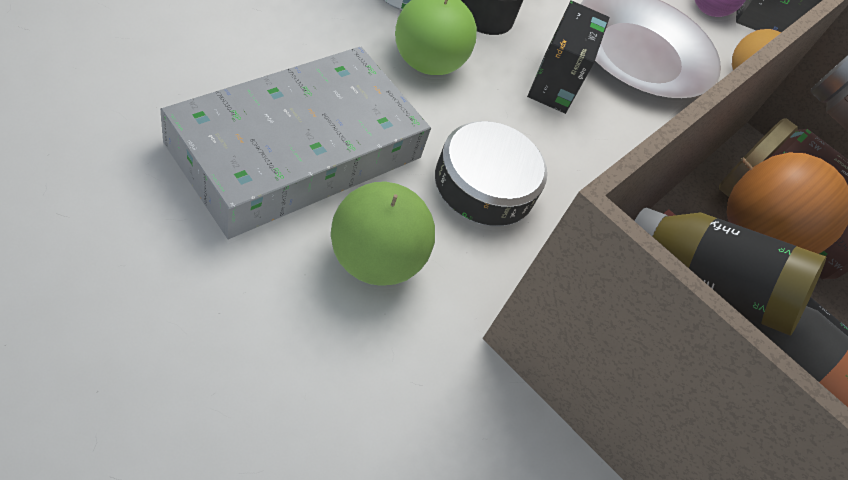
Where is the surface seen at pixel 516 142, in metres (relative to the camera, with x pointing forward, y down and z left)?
(0.579, -0.078, -0.074)

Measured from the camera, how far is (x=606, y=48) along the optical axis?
0.73 metres

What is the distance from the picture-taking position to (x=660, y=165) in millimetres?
458

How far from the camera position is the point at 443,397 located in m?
0.48

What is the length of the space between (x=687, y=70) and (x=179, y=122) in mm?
499

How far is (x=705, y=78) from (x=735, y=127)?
0.09 metres

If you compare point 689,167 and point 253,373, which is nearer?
point 253,373

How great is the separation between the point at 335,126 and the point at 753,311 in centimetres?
31.1

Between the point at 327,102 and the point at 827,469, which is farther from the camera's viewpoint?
the point at 327,102

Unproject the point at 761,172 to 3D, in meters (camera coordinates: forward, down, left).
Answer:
(0.493, -0.046, -0.228)

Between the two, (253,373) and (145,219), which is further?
(145,219)

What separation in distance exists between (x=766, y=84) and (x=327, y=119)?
0.35m

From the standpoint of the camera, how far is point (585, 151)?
64.4 cm

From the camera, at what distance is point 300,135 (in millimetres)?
528

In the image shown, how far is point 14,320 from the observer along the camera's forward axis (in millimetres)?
443

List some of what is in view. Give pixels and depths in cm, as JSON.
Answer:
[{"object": "bottle", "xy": [741, 265], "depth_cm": 38.6}, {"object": "plate", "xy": [656, 48], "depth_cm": 74.8}]

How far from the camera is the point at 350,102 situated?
0.56 metres

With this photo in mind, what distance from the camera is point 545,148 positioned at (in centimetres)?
63.4
